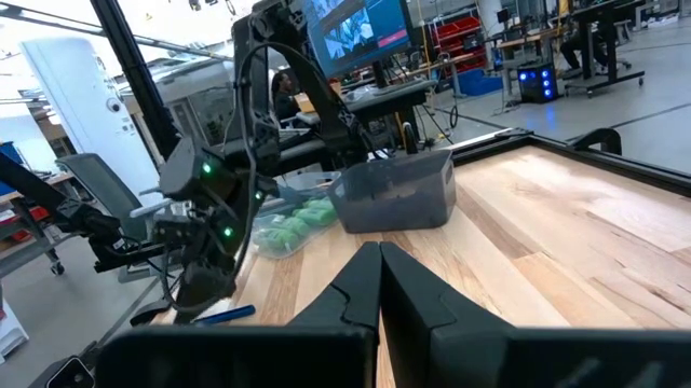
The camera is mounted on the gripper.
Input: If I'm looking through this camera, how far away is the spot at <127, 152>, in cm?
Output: approximately 347.2 centimeters
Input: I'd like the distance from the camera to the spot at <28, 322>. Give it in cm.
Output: approximately 256.4 centimeters
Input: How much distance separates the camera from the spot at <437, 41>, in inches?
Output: approximately 195.5 inches
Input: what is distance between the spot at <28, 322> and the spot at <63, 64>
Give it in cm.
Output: approximately 220.2 centimeters
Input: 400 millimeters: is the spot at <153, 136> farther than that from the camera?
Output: yes
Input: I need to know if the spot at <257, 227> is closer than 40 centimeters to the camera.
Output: no
